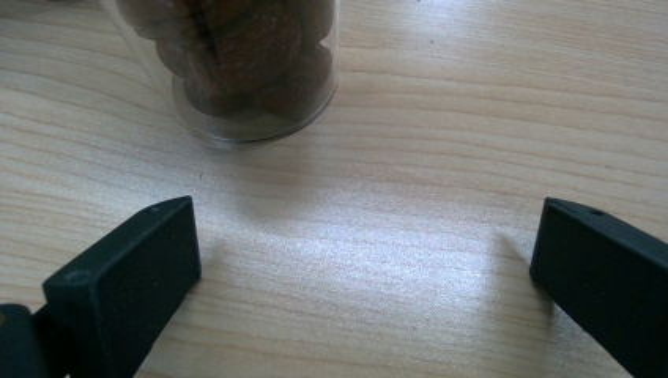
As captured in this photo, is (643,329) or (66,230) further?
(66,230)

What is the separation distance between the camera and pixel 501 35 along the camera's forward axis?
0.626 feet

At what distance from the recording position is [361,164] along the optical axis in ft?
0.504

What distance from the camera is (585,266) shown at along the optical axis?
0.079 meters

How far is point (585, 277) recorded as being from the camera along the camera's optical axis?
0.260 feet

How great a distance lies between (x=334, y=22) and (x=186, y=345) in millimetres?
135

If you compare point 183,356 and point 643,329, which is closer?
point 643,329

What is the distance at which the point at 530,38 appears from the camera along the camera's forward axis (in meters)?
0.189

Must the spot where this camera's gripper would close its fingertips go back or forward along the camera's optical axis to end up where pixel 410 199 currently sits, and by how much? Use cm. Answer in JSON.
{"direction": "forward", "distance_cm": 3.3}

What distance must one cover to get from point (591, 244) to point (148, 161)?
6.49 inches

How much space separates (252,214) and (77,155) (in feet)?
0.295

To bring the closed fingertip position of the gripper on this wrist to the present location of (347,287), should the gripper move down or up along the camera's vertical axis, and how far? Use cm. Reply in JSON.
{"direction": "down", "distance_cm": 3.1}

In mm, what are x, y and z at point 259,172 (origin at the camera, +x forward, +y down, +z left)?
(153, -7, 33)

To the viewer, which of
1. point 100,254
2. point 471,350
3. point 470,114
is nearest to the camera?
point 100,254

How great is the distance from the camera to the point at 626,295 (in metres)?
0.069

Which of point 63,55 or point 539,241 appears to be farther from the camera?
point 63,55

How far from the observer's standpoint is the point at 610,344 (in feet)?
0.242

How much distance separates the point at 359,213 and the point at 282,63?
6.6 cm

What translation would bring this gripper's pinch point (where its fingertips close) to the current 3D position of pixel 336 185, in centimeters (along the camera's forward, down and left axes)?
(3.7, -0.8, 0.8)

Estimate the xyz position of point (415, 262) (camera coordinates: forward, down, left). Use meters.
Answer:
(0.134, 0.029, -0.032)

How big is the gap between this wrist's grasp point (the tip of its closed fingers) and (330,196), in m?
0.036

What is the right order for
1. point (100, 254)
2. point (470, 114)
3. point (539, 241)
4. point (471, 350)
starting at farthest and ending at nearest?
point (470, 114)
point (471, 350)
point (539, 241)
point (100, 254)

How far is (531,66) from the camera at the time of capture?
18.0cm

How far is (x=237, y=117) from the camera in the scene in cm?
14.3

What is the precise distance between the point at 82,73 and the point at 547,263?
226 millimetres

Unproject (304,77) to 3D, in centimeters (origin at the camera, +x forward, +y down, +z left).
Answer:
(14.0, -4.5, 1.2)
